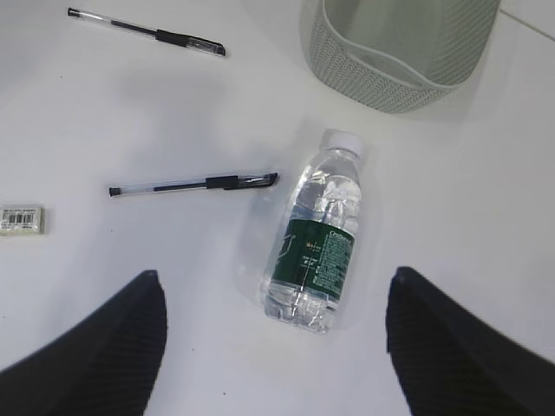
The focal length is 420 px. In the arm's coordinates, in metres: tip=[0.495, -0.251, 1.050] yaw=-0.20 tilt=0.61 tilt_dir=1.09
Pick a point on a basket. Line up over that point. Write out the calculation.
Basket: pixel (397, 43)
Where the gripper would land: (212, 265)
Gap right in the picture ≈ 0.203 m
Gap up in the picture ≈ 0.241 m
Picture right, in the arm's axes = (cos(yaw), sin(yaw)) = (cos(-0.20), sin(-0.20)) = (0.980, -0.199)
Picture up, in the arm's axes = (-sin(yaw), cos(yaw)) = (0.199, 0.980)
Move = gap right × picture right + gap up × picture up = 0.203 × (0.980, -0.199) + 0.241 × (0.199, 0.980) = (0.247, 0.196) m
Target = tip + move = (0.495, -0.251) + (0.247, 0.196) = (0.742, -0.055) m
Length of the move = √(0.247² + 0.196²) = 0.315 m
Lined up before the move (within 0.02 m)? 0.315 ≥ 0.02, so no
